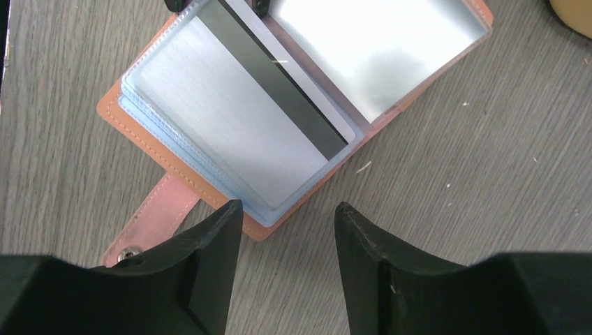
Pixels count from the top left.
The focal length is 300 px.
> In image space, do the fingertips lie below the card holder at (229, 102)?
yes
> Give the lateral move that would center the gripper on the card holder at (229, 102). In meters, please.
left by 0.025
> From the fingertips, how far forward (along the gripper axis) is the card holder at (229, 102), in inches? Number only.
1.0
